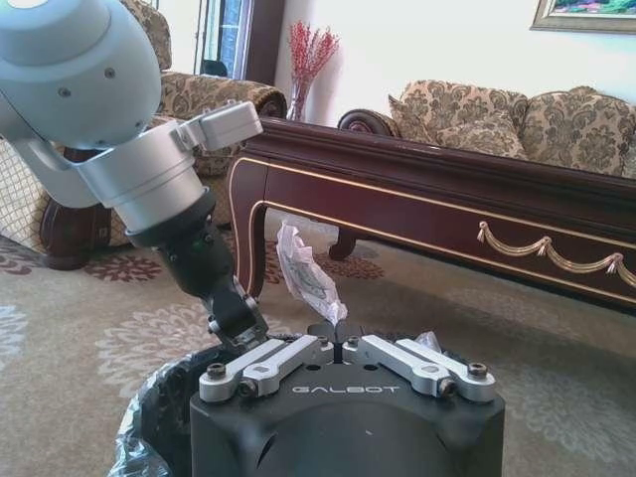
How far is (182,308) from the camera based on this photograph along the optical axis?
1017 millimetres

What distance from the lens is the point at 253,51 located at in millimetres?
2886

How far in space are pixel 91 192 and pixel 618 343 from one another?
5.337 feet

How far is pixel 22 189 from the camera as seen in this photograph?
104.3 centimetres

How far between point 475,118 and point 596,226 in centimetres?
182.7

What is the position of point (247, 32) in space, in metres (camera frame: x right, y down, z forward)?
(-0.471, -1.512, 2.797)

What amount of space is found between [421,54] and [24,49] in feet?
9.551

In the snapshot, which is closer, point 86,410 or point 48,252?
point 86,410

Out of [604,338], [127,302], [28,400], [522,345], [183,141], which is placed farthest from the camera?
[604,338]

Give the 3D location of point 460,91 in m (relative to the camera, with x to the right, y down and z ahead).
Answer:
(0.897, -0.909, 2.355)

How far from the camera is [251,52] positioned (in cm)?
287.9

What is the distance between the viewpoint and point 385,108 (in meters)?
2.872

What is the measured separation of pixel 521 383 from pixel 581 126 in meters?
1.792

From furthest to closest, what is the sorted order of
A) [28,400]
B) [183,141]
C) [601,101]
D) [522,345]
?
[601,101]
[522,345]
[28,400]
[183,141]

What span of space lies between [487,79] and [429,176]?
7.223 ft

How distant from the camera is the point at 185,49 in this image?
10.345 ft

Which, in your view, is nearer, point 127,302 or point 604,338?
point 127,302

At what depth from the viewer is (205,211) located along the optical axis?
0.958 ft

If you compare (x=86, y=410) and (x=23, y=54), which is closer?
(x=23, y=54)

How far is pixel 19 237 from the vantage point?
1.057 m

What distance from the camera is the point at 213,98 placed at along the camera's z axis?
1706mm

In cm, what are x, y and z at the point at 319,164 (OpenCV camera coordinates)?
(1.4, -17.3, 88.1)

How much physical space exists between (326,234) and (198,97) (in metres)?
0.910
